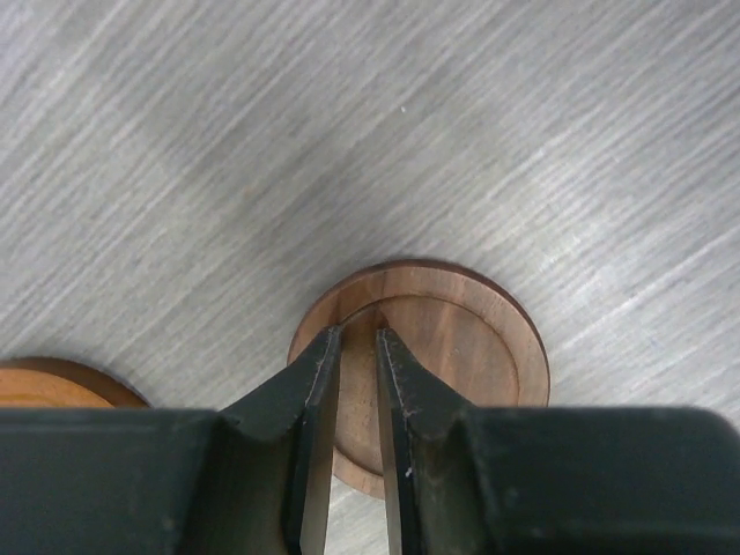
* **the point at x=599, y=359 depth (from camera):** 6.0in
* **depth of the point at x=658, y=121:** 5.3in
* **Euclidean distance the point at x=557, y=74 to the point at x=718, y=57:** 1.7in
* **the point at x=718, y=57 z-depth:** 5.1in
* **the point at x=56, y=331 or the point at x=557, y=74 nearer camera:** the point at x=557, y=74
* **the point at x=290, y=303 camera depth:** 6.2in
